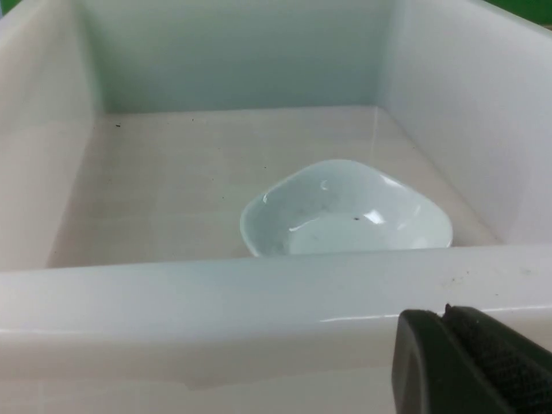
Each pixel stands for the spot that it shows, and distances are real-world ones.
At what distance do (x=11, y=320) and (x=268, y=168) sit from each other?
1.206ft

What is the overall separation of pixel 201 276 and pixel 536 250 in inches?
3.90

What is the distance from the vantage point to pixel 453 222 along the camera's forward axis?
1.378 ft

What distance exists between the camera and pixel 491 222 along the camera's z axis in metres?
0.407

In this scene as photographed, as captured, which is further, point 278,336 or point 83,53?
point 83,53

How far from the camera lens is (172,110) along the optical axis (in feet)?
1.910

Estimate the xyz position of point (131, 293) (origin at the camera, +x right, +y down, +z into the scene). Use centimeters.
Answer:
(-3.9, 2.3, 13.8)

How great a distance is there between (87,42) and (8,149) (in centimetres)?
25.1

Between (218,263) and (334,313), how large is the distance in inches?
1.41

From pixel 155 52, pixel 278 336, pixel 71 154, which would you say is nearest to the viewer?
pixel 278 336

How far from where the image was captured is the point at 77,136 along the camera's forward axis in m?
0.475

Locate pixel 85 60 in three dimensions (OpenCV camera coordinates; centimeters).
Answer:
(-19.4, -15.1, 52.4)

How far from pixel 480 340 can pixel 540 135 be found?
29.4 centimetres

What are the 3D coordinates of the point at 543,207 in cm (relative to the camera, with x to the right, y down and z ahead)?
(17.4, 0.0, 35.2)

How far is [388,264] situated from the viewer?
151 millimetres

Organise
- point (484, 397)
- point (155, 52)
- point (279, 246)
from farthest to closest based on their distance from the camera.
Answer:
point (155, 52) > point (279, 246) > point (484, 397)

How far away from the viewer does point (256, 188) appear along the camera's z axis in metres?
0.454

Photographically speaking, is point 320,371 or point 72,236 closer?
point 320,371

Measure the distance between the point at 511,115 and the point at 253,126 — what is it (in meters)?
0.261

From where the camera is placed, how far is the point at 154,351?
0.432 feet

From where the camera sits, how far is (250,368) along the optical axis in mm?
141

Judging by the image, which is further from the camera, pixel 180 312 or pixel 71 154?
pixel 71 154

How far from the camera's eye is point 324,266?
14.9 cm
